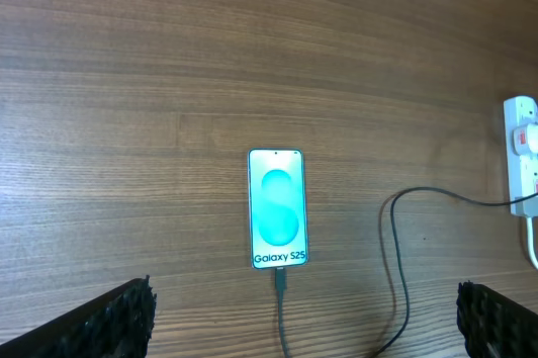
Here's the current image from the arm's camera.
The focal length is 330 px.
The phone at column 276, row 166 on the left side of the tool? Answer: yes
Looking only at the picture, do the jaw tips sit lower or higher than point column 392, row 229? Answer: lower
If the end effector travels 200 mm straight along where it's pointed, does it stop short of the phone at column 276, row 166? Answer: yes
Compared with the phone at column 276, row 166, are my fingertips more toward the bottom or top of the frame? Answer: bottom
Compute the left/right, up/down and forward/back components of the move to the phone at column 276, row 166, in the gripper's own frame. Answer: 45 mm left / 91 mm down / 309 mm forward
